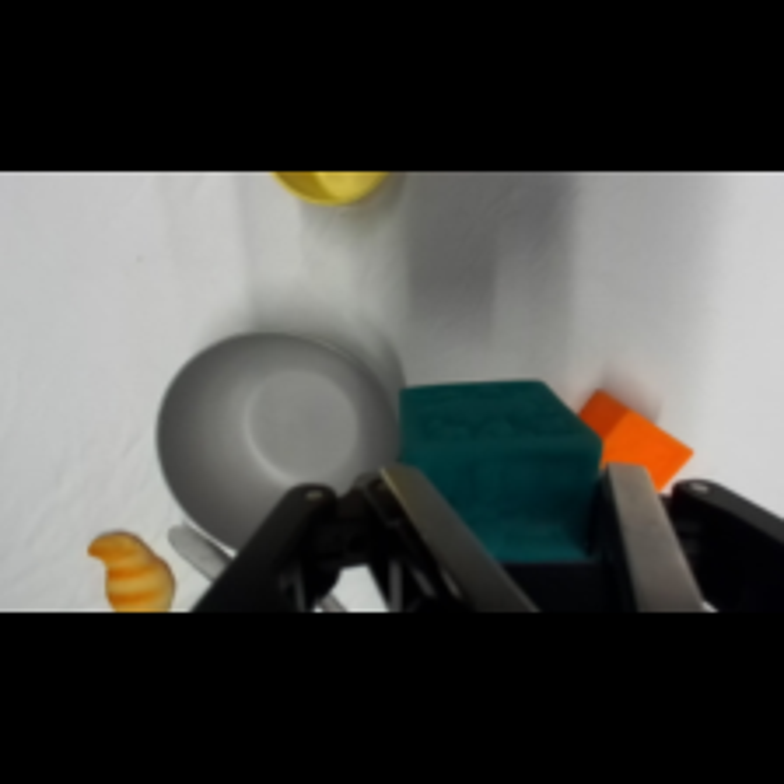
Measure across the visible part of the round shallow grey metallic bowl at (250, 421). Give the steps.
Actual size ~ 16.5 cm
Edges: (169, 478), (367, 372)
Size in the image = sqrt((367 - 169)**2 + (478 - 372)**2) = 225 px
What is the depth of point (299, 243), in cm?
31.5
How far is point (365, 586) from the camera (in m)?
0.386
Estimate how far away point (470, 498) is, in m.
0.121
